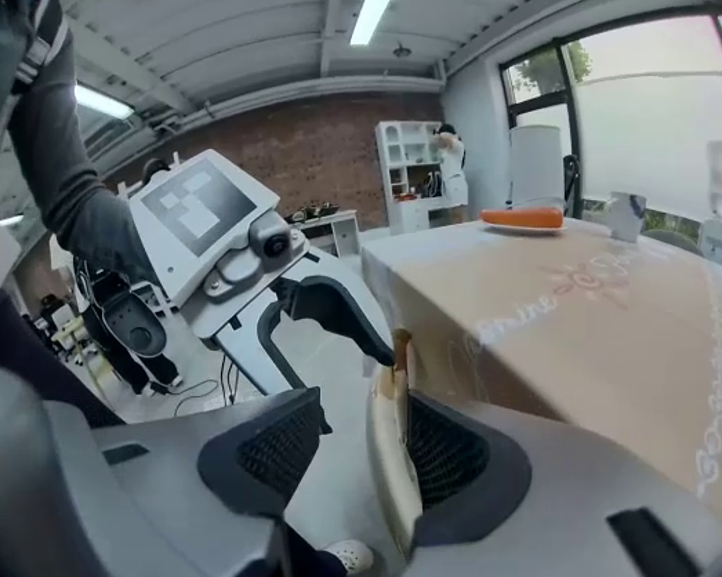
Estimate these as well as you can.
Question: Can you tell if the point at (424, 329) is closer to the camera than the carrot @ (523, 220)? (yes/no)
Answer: yes

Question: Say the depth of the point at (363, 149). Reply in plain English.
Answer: Somewhere near 2.78m.

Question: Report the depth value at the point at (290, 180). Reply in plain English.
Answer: 2.77m or so.

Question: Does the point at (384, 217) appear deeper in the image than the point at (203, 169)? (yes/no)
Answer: yes

